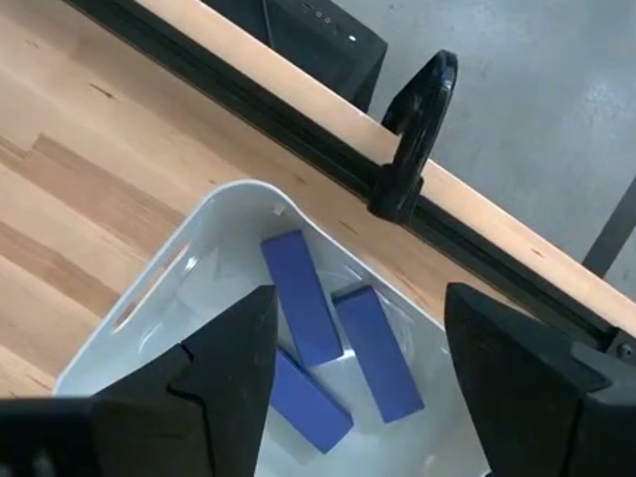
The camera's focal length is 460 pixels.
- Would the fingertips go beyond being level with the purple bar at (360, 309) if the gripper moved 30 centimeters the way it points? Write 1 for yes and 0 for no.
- 1
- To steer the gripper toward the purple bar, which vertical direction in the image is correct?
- down
